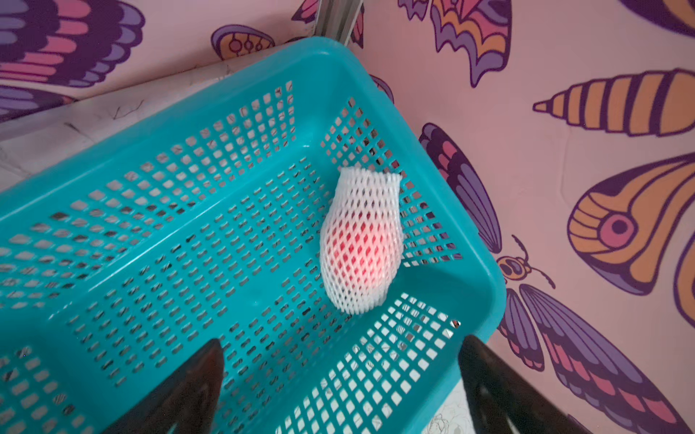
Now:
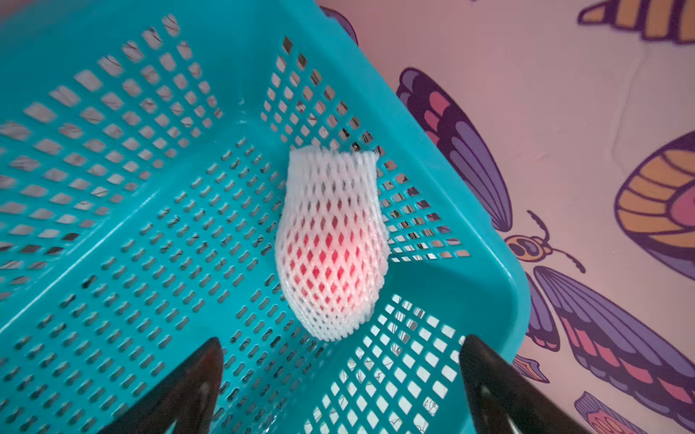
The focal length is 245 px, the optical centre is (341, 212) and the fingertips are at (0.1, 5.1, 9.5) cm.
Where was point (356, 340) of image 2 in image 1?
[368, 324]
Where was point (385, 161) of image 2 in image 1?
[406, 182]
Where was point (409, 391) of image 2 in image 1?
[402, 366]
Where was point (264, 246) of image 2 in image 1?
[308, 237]
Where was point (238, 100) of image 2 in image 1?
[309, 131]
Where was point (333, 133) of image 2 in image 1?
[372, 159]
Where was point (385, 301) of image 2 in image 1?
[395, 297]
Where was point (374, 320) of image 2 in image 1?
[384, 310]
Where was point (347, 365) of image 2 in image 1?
[360, 341]
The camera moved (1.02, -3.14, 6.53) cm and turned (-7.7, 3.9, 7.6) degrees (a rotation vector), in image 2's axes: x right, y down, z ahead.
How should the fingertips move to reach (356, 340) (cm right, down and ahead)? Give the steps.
Same point in image 1: (368, 324)
Lens distortion: small
With the camera's turn undone = (368, 324) rotated by (7.7, -3.9, -7.6) degrees = (362, 283)
Disparity in y = 283 − 340 = -57 px
Pixels from centre = 283 − 212 = 71 px
Depth = (focal length × move down − pixels from centre × move ahead) / disparity = (245 × (-3.14) − 71 × 6.53) / (-57) = (-769.3 − 463.63) / (-57) = -1232.93 / (-57) = 21.6 cm
Right of the camera ≈ 1.3 cm
Down from the camera ≈ 10.5 cm
From the fingertips = (right, down, depth) − fingertips = (1.3, 10.5, 21.6) − (0.1, 5.1, 9.5) = (1.2, 5.4, 12.1) cm
Between the fingers? no
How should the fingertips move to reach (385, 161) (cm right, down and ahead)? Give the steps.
Same point in image 1: (406, 182)
Lens distortion: small
With the camera's turn undone = (406, 182) rotated by (7.7, -3.9, -7.6) degrees = (383, 141)
Disparity in y = 141 − 161 = -20 px
Pixels from centre = 141 − 212 = -71 px
Depth = (focal length × move down − pixels from centre × move ahead) / disparity = (245 × (-3.14) − (-71) × 6.53) / (-20) = (-769.3 − (-463.63)) / (-20) = -305.67 / (-20) = 15.3 cm
Right of the camera ≈ 2.7 cm
Down from the camera ≈ -3.0 cm
From the fingertips = (right, down, depth) − fingertips = (2.7, -3.0, 15.3) − (0.1, 5.1, 9.5) = (2.6, -8.1, 5.8) cm
Between the fingers? no
